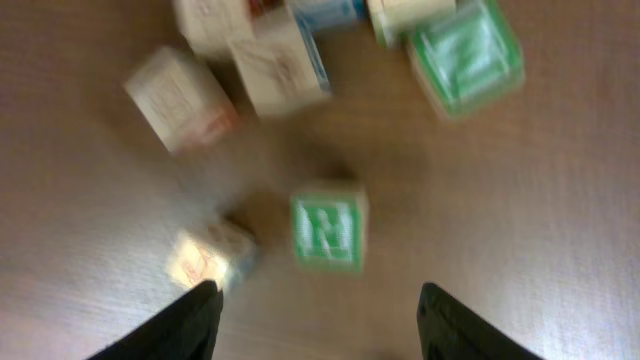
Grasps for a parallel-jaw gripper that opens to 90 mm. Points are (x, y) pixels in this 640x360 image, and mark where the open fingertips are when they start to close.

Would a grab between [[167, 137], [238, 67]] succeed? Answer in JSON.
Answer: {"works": true}

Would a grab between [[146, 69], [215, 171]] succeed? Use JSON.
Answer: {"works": true}

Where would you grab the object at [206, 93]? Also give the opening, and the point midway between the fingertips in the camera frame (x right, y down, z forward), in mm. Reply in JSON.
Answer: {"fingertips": [[166, 37], [234, 167]], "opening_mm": 76, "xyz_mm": [-61, -40, 170]}

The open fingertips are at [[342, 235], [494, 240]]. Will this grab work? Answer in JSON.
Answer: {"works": false, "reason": "finger_hits_object"}

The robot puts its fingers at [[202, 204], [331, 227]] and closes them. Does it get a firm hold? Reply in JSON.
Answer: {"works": false, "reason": "finger_hits_object"}

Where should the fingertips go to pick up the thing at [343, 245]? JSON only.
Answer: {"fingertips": [[288, 212], [391, 218]]}

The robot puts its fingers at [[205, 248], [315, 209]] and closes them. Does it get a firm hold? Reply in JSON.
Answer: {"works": false, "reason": "finger_hits_object"}

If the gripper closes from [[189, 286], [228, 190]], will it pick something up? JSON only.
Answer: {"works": true}

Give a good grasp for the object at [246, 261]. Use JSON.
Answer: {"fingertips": [[184, 227], [264, 273]]}

